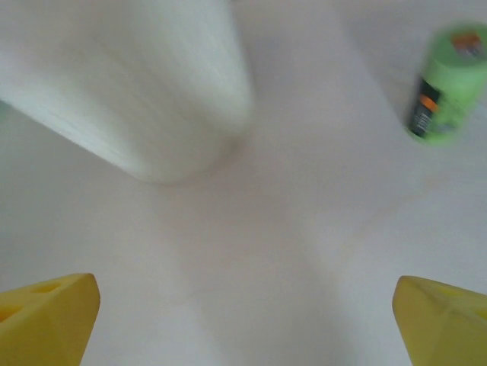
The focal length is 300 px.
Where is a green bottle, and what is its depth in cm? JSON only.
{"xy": [445, 84], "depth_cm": 24.0}
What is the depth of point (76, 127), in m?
0.253
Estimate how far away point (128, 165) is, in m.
0.334
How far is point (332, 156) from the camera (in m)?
0.337
